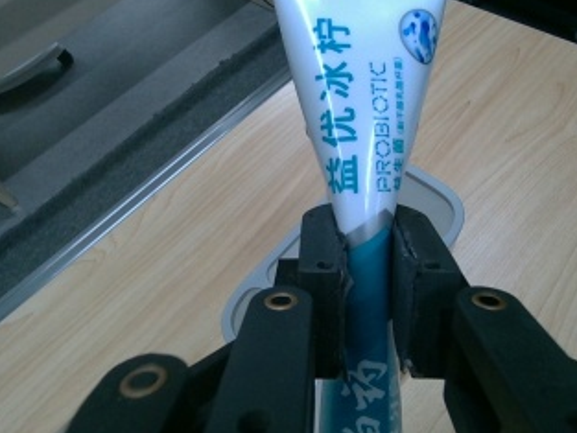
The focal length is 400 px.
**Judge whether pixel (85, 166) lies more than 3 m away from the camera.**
No.

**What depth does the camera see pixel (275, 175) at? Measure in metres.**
0.409 m.

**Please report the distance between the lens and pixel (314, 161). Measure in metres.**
0.407 m.

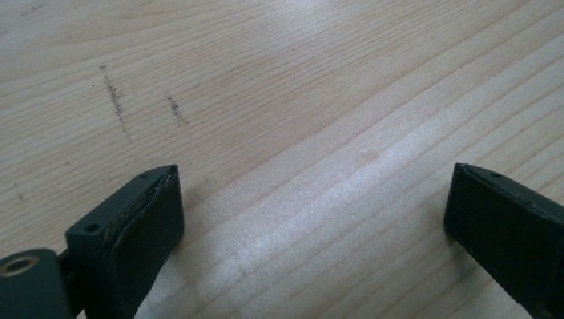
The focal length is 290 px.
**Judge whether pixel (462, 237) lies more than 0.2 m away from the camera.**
No.

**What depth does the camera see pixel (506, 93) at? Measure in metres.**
0.117 m.

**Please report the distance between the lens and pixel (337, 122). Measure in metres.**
0.114 m.

